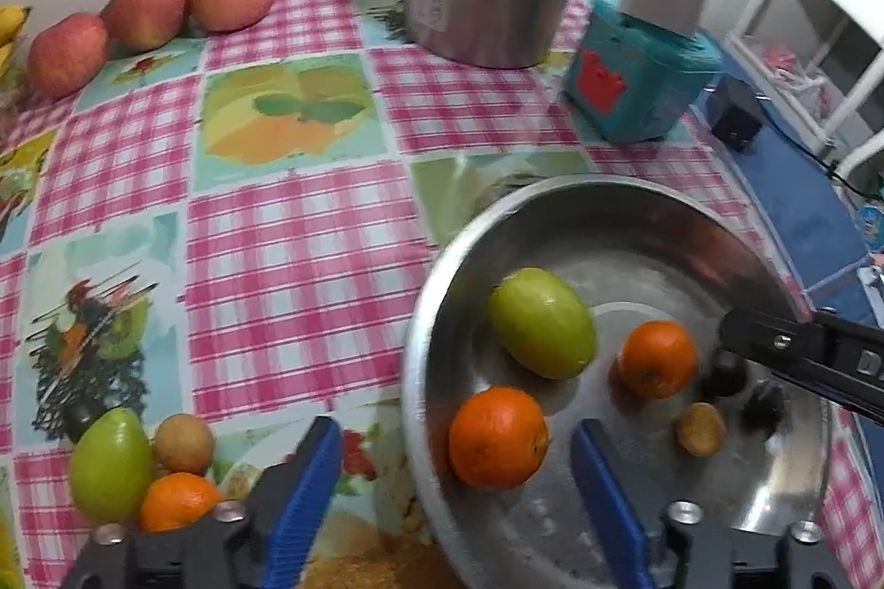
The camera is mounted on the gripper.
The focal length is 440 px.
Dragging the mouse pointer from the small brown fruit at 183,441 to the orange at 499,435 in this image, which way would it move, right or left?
right
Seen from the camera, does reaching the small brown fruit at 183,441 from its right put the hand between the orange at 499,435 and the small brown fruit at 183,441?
yes
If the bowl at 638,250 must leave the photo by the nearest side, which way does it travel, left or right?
right
